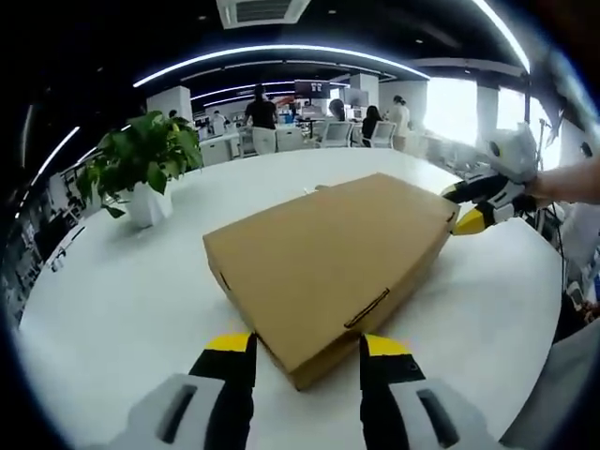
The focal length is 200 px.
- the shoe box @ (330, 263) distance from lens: 14 centimeters
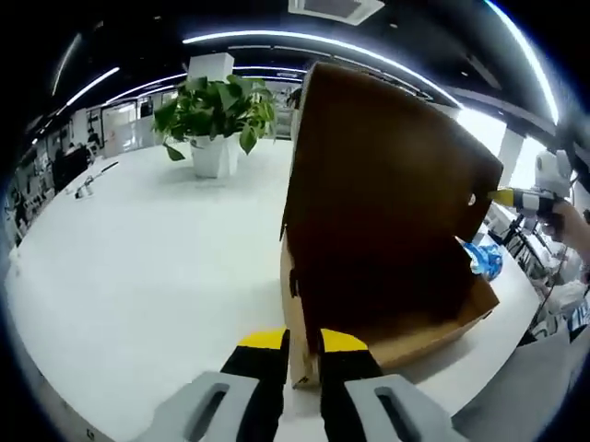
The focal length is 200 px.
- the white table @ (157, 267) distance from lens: 24 centimeters
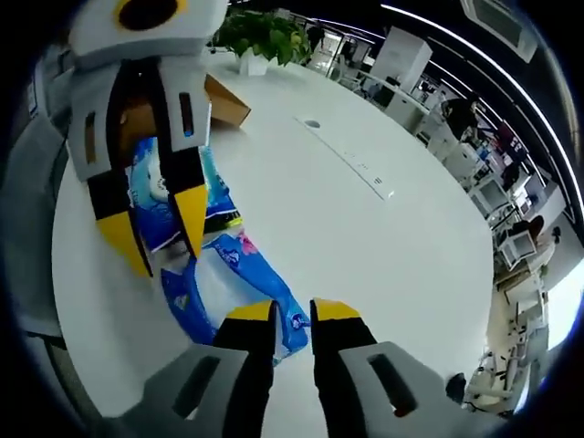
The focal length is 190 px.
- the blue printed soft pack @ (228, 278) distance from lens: 14 centimeters
